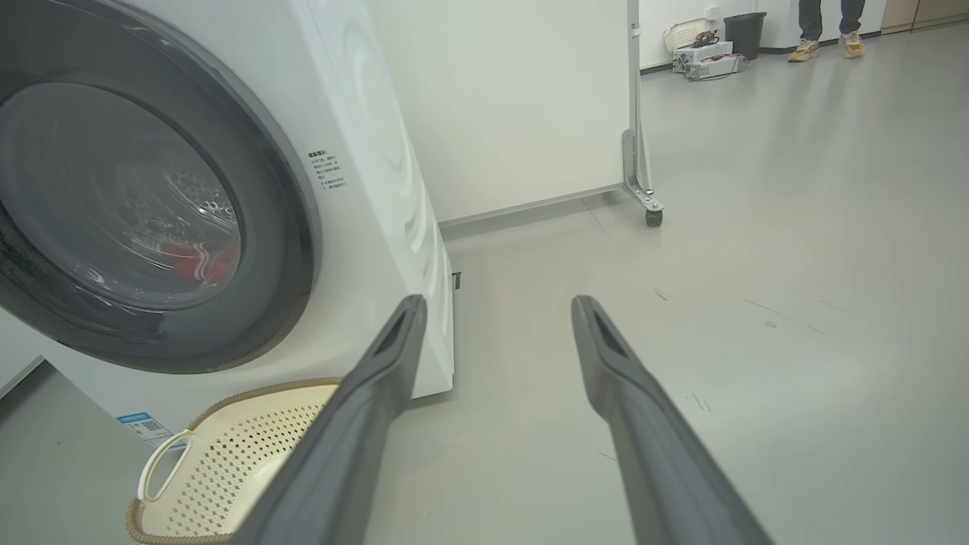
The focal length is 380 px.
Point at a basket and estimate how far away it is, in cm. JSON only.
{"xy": [681, 35], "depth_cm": 262.0}
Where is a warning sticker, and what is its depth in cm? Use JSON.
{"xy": [324, 163], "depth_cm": 42.9}
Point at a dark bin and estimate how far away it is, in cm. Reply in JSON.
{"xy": [742, 25], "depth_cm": 236.3}
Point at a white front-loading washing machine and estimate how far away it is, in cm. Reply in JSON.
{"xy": [220, 235], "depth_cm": 54.8}
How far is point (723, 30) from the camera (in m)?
2.462
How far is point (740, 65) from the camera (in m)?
2.340
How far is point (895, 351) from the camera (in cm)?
59.3
